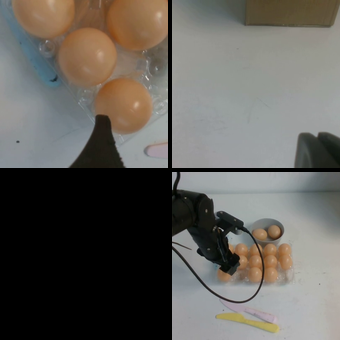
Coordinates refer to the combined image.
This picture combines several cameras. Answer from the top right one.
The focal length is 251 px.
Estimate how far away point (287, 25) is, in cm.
45.1
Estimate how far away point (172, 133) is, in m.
0.292
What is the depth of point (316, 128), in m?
0.285
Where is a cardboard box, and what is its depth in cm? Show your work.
Position in the image: (292, 13)
Edges: (245, 13), (336, 13)
Apparent span = 336 − 245 = 91 px
True span ≈ 15.4 cm
Depth = focal length × true span ÷ apparent span = 251 × 15.4 ÷ 91 = 42.5 cm
